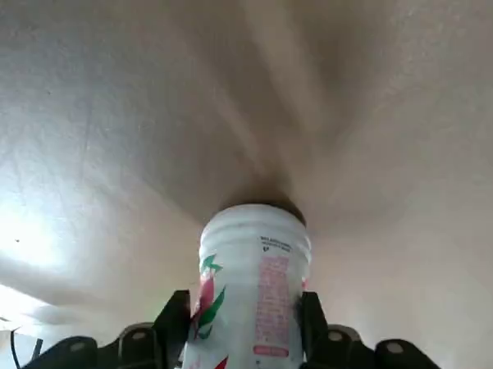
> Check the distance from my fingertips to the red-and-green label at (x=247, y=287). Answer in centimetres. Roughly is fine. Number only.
3
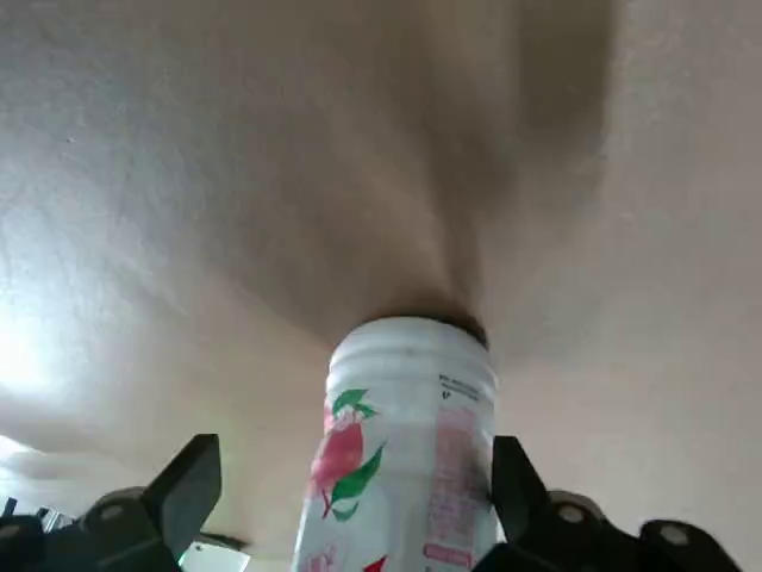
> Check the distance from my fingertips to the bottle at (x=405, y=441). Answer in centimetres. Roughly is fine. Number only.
3
